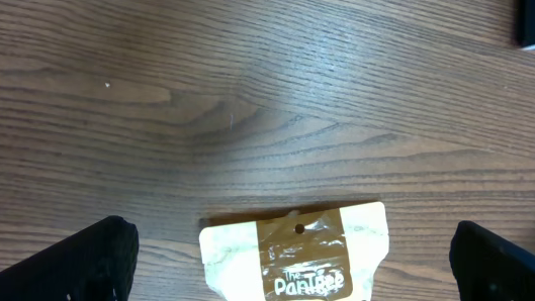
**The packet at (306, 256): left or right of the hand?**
For the packet at (306, 256), it's right.

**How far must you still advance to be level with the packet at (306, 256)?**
Close to 12.0 centimeters.

